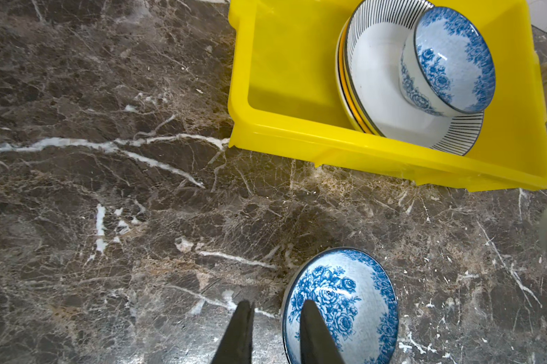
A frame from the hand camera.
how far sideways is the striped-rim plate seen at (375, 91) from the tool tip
Right by 12.5 cm
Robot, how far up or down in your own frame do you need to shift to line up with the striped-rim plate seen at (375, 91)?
Up by 5.1 cm
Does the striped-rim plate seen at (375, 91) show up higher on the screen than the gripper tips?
Yes
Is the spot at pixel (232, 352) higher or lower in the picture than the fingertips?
Lower
